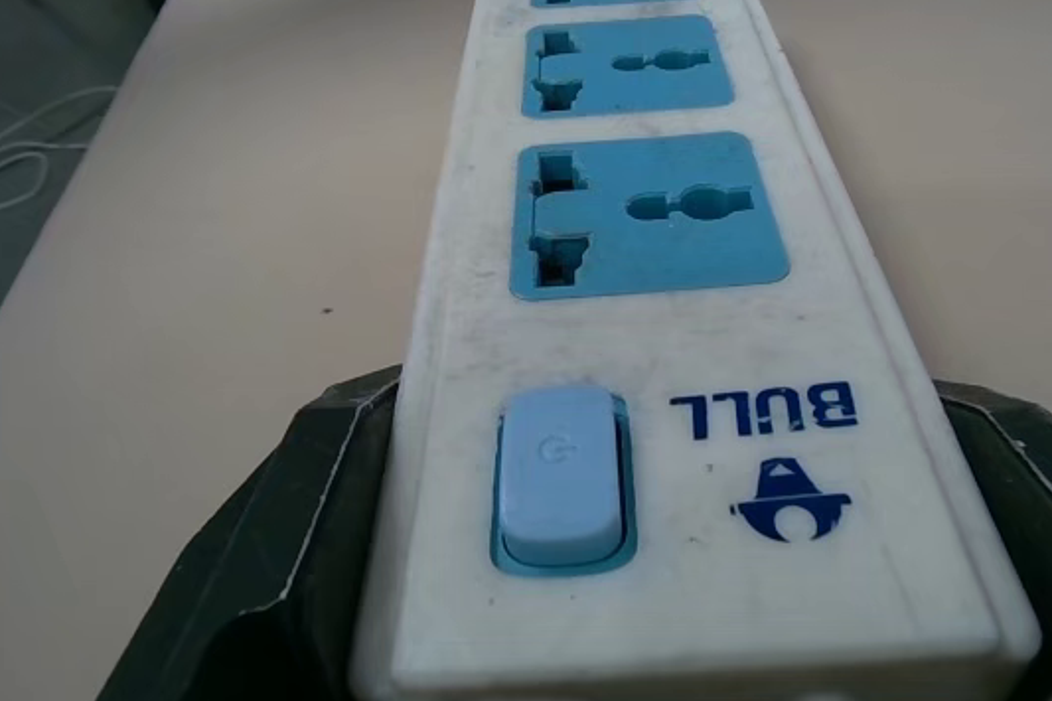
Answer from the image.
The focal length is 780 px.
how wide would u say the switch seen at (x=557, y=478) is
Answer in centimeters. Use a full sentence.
The switch seen at (x=557, y=478) is roughly 1.0 centimeters across.
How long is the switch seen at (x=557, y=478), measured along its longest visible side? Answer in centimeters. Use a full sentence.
At its longest, the switch seen at (x=557, y=478) measures roughly 1.6 centimeters.
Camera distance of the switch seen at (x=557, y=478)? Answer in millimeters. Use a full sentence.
From the viewpoint of this photo, the switch seen at (x=557, y=478) is 67 millimeters away.
